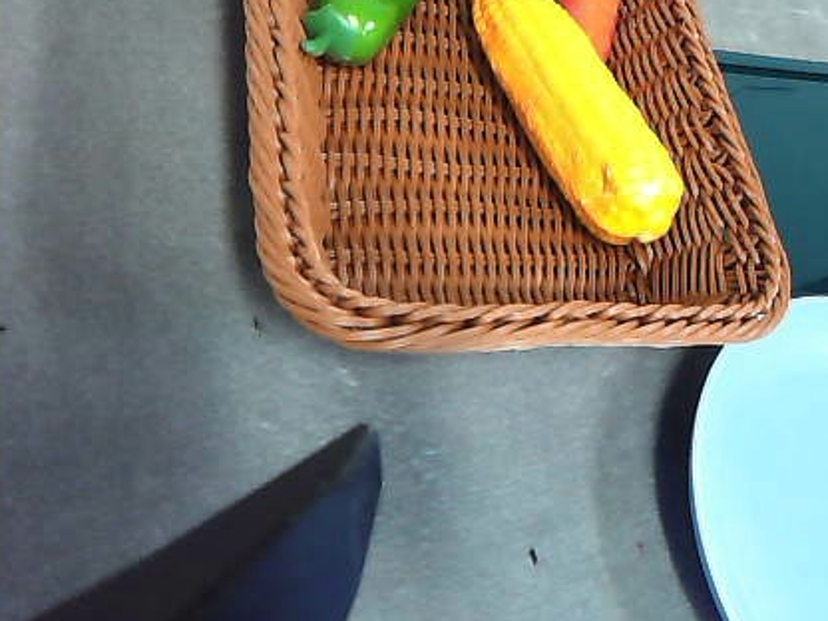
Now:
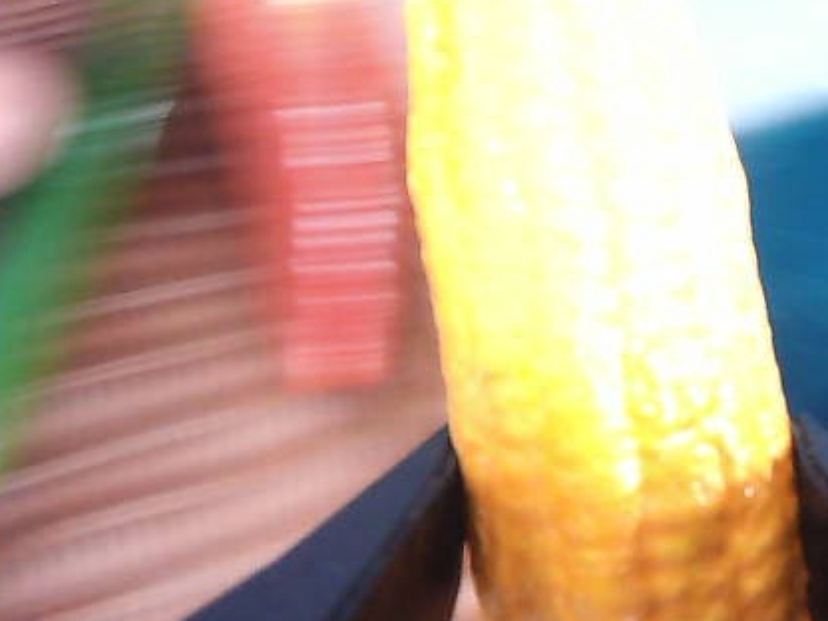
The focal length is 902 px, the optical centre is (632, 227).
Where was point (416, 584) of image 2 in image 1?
on the gripper
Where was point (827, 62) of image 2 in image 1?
out of view
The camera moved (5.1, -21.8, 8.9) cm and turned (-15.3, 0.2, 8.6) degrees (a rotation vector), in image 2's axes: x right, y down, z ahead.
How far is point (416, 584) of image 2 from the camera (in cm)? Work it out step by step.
Match in image 1: it moves with the camera, so can't triangulate
Estimated depth ≈ 9.7 cm
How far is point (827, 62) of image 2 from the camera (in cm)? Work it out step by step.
Match in image 1: out of view, so can't triangulate
Estimated depth ≈ 48.0 cm
